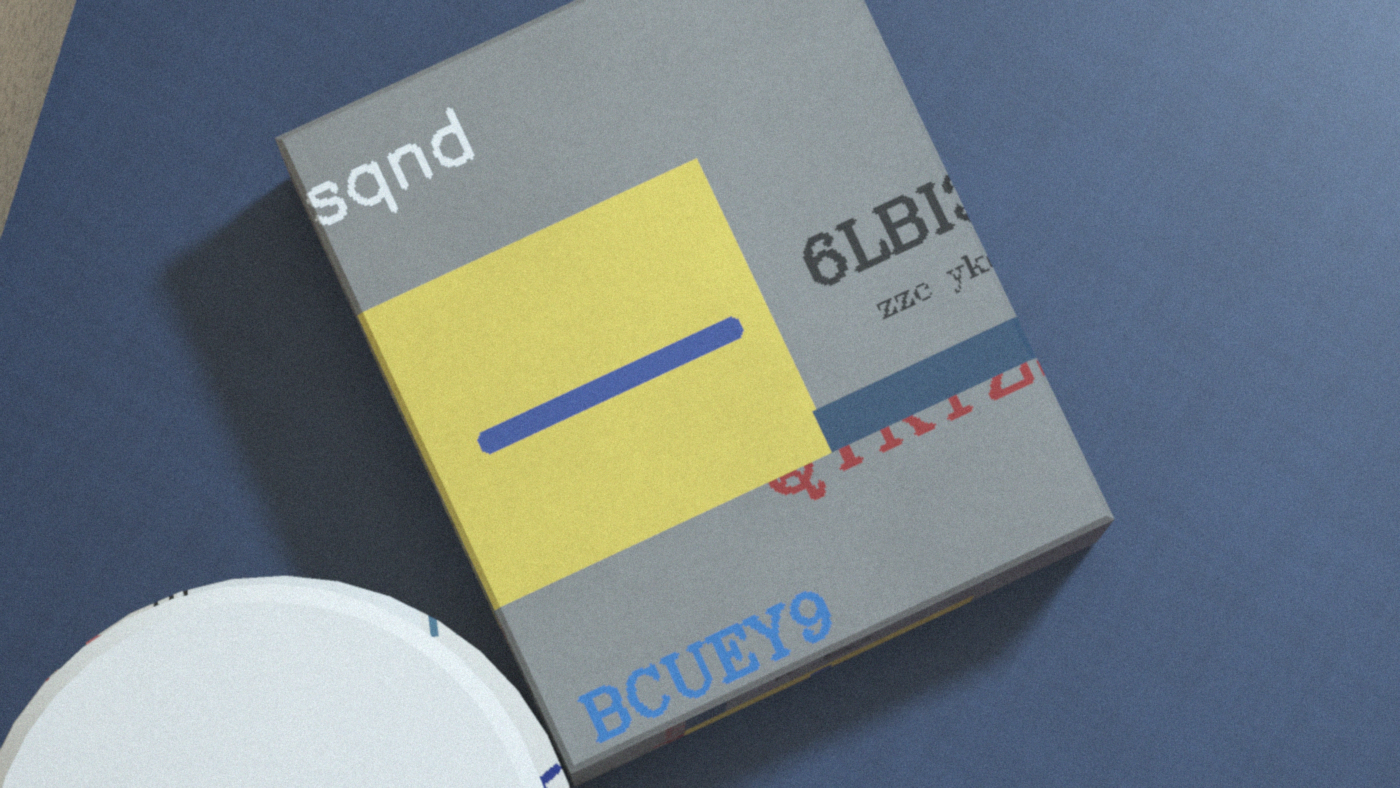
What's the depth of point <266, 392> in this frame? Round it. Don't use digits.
Twenty-six inches.
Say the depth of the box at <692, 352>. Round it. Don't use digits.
Twenty-five inches.
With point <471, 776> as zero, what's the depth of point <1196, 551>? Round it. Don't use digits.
Five inches.
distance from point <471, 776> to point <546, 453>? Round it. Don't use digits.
Four inches.
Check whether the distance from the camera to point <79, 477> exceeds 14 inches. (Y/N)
Y.
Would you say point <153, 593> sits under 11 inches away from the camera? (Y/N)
N.
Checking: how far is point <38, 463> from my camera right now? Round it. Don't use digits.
Twenty-six inches.
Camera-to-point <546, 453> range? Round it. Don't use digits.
Twenty-five inches.
